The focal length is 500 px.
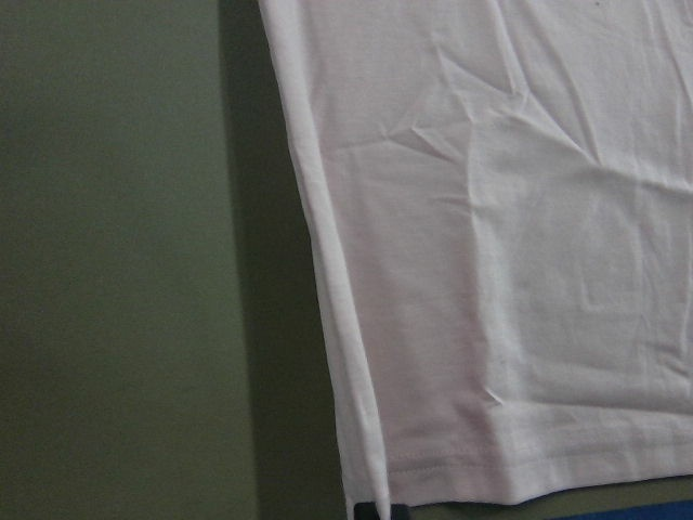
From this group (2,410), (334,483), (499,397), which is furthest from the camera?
(499,397)

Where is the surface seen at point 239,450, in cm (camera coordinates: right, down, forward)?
(-3.9, 6.8, 18.3)

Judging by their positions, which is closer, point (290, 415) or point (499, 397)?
point (290, 415)

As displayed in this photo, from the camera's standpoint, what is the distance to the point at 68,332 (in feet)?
0.569

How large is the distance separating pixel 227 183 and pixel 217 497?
0.115 meters

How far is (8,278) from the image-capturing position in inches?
6.72

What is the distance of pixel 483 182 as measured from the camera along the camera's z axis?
22.0 centimetres

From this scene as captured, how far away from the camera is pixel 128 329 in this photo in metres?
0.178

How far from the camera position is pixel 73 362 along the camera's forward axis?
173 mm

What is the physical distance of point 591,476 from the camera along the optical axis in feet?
0.713

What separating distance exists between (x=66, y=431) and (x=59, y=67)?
0.424ft

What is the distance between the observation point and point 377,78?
0.213 m

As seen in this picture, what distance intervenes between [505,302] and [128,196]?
0.156 metres

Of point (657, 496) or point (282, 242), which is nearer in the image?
point (282, 242)

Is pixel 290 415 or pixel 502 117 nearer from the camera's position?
pixel 290 415

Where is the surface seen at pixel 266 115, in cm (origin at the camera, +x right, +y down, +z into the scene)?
(-3.2, -5.9, 20.0)

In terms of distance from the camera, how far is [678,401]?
233mm

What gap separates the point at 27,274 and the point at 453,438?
0.556 ft

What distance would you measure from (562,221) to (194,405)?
17.4 cm

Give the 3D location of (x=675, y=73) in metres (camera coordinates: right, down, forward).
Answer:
(0.168, -0.097, 0.256)

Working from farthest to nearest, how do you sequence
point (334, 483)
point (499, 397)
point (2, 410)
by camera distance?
point (499, 397) → point (334, 483) → point (2, 410)

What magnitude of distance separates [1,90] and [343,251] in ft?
0.445

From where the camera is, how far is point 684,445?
23.1 centimetres
